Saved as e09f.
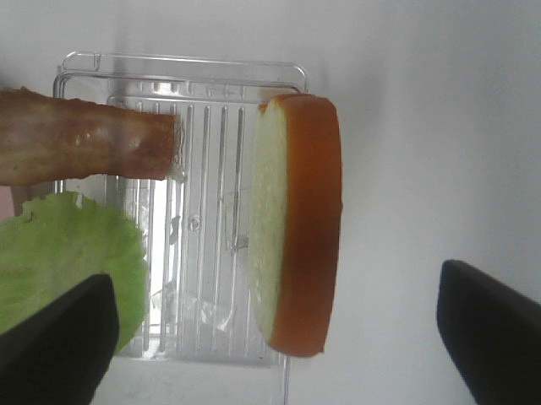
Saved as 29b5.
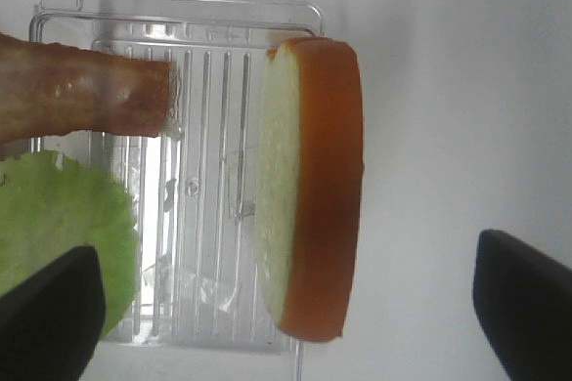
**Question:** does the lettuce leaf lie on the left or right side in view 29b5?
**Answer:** left

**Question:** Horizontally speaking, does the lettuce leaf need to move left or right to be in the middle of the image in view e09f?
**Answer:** right

